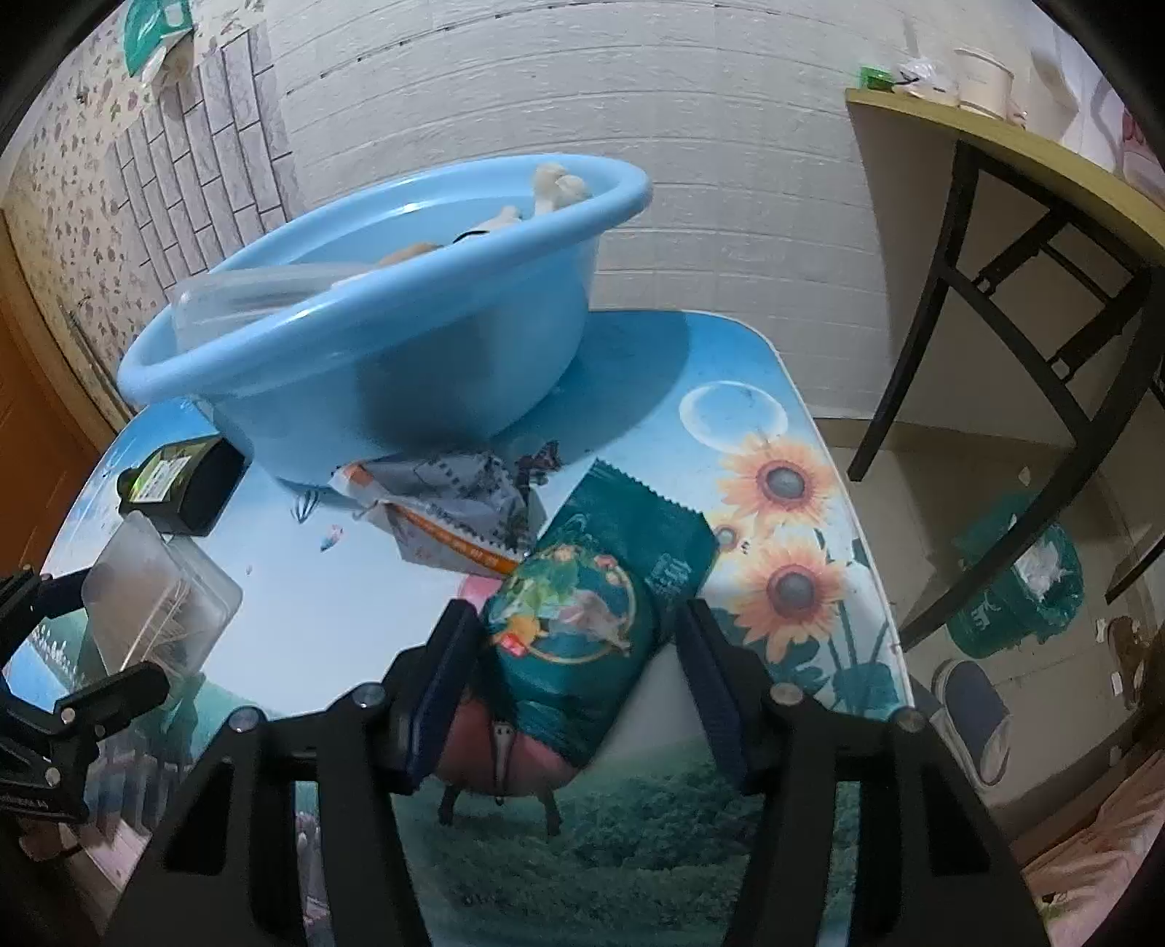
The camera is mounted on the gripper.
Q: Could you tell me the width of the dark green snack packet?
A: Roughly 4.6cm.
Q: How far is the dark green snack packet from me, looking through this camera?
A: Roughly 12.0cm.
